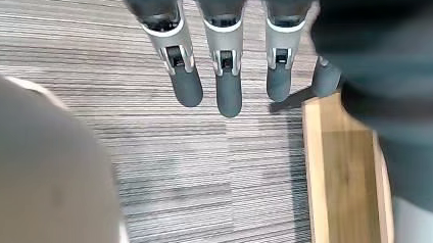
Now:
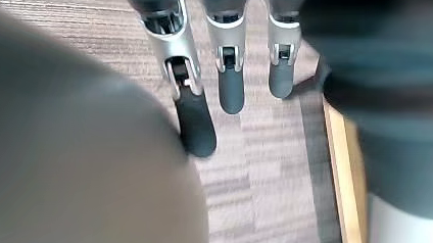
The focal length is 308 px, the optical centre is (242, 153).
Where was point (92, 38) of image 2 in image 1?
[93, 51]
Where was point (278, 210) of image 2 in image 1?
[257, 215]
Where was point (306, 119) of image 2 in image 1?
[291, 134]
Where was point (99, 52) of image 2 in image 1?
[99, 63]
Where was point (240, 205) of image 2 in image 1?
[221, 208]
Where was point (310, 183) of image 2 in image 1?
[291, 192]
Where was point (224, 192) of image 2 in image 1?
[206, 195]
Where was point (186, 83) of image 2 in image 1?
moved
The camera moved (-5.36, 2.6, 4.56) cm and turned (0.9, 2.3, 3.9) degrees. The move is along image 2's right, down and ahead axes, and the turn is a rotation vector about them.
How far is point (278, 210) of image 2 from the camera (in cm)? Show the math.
Same point in image 1: (257, 215)
Lens distortion: small
With the camera's turn undone = (257, 215) rotated by (-0.9, -2.3, -3.9) degrees = (249, 219)
Shift in x = 249 - 278 = -29 px
Pixels from centre = 249 - 242 = 7 px
Depth = (focal length * move right - pixels from centre * move ahead) / shift = (308 * (-5.36) - 7 * 4.56) / (-29) = (-1650.88 - 31.92) / (-29) = -1682.8 / (-29) = 58.0 cm
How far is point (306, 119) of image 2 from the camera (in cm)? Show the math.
Same point in image 1: (291, 134)
Lens distortion: small
With the camera's turn undone = (291, 134) rotated by (-0.9, -2.3, -3.9) degrees = (277, 136)
Shift in x = 277 - 306 = -29 px
Pixels from centre = 277 - 242 = 35 px
Depth = (focal length * move right - pixels from centre * move ahead) / shift = (308 * (-5.36) - 35 * 4.56) / (-29) = (-1650.88 - 159.6) / (-29) = -1810.48 / (-29) = 62.4 cm
